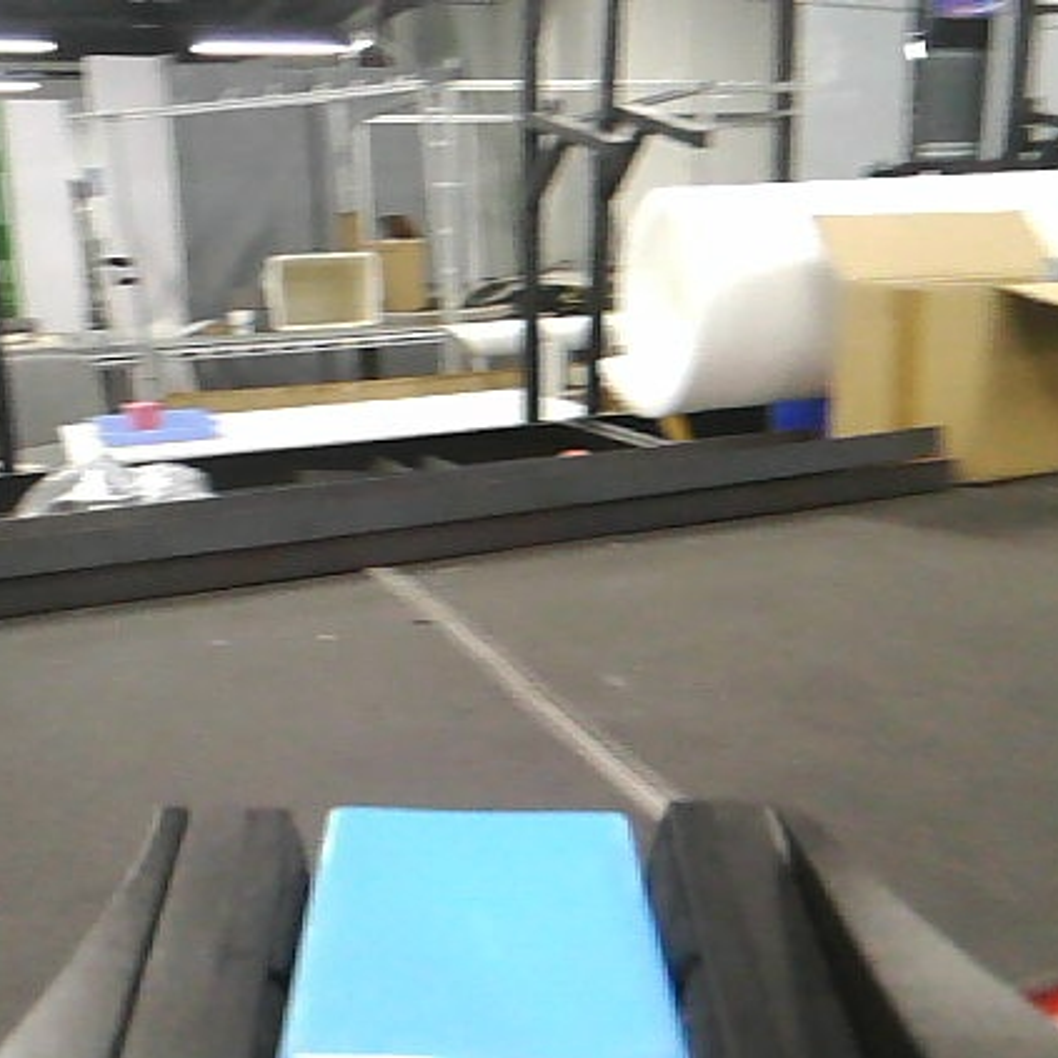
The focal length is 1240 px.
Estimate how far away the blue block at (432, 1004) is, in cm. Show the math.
Real size: about 2.8 cm
Edge pixels: (288, 1004), (676, 1004)
Size in pixels = 676 - 288 = 388 px
Distance from the camera = focal length * real size / size in pixels = 1240 * 2.8 / 388 = 8.9 cm
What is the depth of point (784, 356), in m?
1.760
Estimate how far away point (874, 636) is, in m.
1.015
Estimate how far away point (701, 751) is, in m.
0.820
